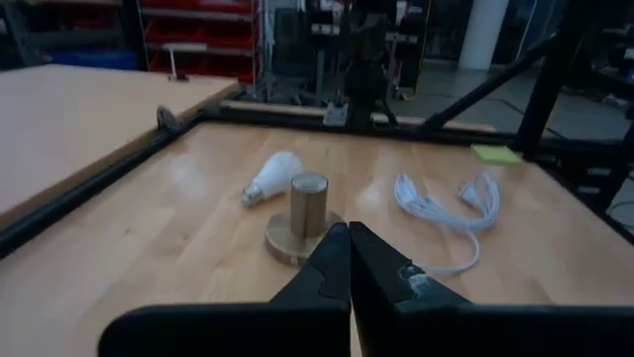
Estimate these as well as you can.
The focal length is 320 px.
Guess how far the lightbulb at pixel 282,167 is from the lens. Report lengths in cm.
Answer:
Somewhere near 45.7 centimeters.
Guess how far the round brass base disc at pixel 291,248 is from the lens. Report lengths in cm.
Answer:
Somewhere near 35.0 centimeters.
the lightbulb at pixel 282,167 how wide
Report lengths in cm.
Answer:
My estimate is 4.2 centimeters.
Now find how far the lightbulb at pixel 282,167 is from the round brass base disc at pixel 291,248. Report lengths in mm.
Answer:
~144 millimeters
